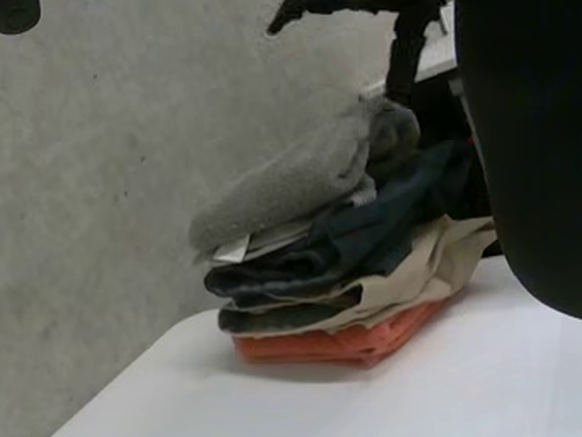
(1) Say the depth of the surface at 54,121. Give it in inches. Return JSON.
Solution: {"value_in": 32.9}
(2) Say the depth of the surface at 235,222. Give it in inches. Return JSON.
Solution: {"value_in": 24.6}
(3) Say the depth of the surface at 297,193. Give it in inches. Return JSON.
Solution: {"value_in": 22.6}
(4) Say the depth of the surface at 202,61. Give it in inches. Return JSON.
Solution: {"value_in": 46.3}
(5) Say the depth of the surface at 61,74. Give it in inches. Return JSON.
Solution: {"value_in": 34.1}
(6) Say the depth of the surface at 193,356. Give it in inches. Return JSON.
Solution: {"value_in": 31.3}
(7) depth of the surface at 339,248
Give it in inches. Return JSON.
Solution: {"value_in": 21.3}
